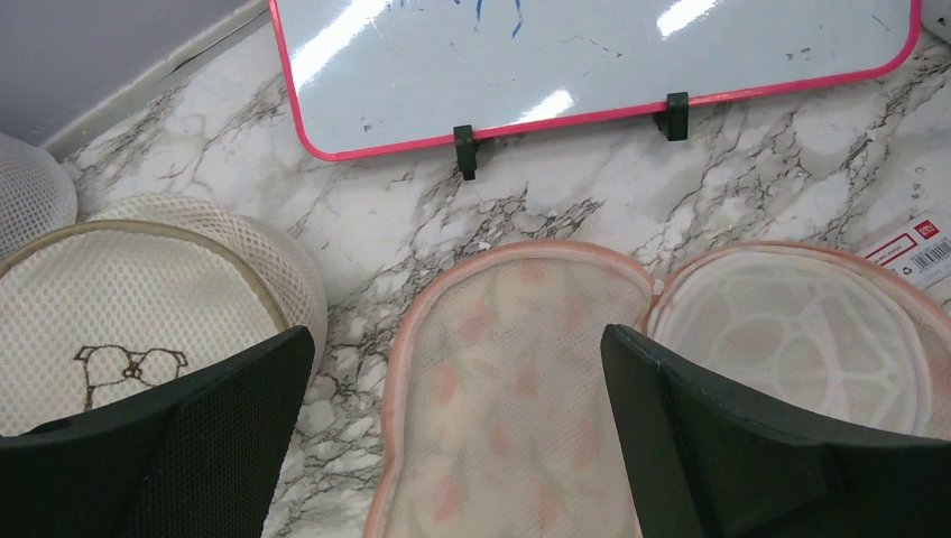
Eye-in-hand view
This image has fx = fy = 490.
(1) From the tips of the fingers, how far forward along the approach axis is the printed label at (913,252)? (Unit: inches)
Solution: 4.6 inches
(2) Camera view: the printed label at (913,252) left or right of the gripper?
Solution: Right
